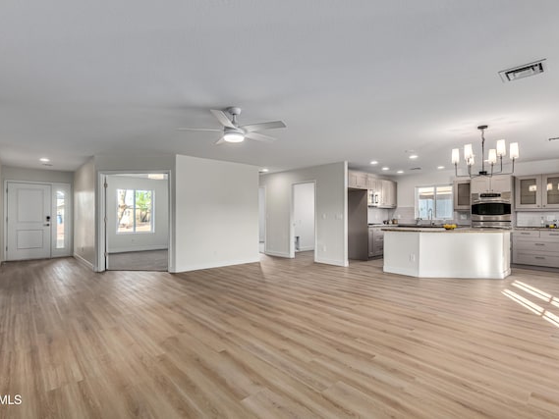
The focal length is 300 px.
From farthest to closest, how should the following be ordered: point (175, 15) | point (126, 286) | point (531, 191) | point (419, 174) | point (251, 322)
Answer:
point (419, 174), point (531, 191), point (126, 286), point (251, 322), point (175, 15)

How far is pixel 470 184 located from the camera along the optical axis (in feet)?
27.0

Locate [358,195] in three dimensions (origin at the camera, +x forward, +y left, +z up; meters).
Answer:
(8.51, -2.20, 0.39)

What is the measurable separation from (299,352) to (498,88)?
3.23 metres

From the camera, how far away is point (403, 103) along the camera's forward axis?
3.43 meters

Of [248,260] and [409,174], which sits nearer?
[248,260]

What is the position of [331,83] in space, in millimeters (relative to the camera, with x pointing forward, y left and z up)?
(2892, -495, 1211)

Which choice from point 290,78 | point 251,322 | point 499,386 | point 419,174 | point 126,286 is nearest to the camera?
point 499,386

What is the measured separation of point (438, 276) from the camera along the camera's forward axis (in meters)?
5.92

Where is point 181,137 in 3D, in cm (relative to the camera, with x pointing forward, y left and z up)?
(480, 162, 118)

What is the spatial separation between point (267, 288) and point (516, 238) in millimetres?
6245

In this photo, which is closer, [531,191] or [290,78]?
[290,78]

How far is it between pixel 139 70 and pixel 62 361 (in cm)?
258

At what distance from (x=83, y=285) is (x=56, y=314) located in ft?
5.42

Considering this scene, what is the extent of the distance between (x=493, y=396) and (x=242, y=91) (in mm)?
3214

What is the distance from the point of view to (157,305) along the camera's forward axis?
3.95 m

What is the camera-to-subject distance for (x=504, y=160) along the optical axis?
742 cm

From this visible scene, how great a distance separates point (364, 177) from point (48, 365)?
300 inches

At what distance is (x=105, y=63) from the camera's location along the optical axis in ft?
7.92

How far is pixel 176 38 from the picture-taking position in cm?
212

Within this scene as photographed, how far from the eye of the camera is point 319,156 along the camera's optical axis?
21.4ft

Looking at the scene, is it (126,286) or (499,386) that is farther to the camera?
(126,286)

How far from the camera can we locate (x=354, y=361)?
8.24 feet
